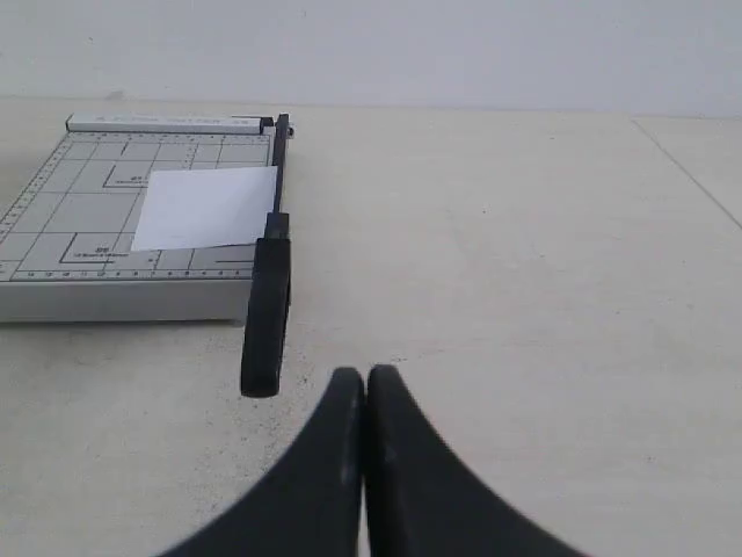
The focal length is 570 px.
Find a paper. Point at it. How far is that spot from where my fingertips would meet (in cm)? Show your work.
Where the fingertips would meet: at (367, 405), depth ≈ 12.0 cm
Paper: at (194, 208), depth ≈ 41.3 cm
Ahead = object depth − fingertip depth = 41.3 − 12.0 = 29.3 cm
Right of the fingertips ≈ -12.6 cm
Down from the fingertips ≈ -6.5 cm
Straight-line distance = √(ahead² + right² + down²) = √(29.3² + (-12.6)² + (-6.5)²) = 32.5 cm
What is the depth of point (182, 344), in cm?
35.9
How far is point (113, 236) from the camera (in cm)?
38.2
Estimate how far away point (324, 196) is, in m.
0.508
